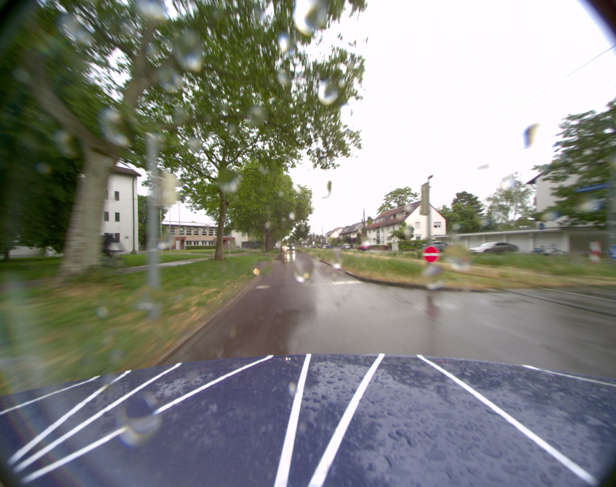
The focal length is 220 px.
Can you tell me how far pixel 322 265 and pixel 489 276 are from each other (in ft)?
31.8

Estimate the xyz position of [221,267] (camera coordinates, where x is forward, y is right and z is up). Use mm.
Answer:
(13449, -5436, -1334)

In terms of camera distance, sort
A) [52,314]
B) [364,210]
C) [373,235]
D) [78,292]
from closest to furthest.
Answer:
[52,314] → [78,292] → [364,210] → [373,235]

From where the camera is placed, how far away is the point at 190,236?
72518 millimetres

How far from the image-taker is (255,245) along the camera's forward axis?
7752 centimetres

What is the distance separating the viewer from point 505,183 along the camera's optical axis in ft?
131

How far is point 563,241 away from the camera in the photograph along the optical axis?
773 inches

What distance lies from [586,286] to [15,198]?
22893 mm

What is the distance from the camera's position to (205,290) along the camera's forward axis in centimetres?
728

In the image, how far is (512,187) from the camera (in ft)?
125

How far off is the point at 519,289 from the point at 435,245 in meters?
25.8

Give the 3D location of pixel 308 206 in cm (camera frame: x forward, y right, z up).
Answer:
(3716, -9, 676)

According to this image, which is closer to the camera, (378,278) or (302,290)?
(302,290)

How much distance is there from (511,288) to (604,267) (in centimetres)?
547

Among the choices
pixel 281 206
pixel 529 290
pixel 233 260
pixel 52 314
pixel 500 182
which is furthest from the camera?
pixel 500 182

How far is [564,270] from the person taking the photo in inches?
367

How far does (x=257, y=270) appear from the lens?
525 inches

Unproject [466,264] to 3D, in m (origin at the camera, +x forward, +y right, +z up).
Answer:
(14.05, 10.24, -1.21)

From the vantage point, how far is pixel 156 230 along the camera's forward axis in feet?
181

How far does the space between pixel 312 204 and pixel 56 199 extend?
37134 mm

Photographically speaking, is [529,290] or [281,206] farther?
[281,206]

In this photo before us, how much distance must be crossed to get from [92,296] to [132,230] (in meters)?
33.6

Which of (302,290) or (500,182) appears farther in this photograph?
(500,182)
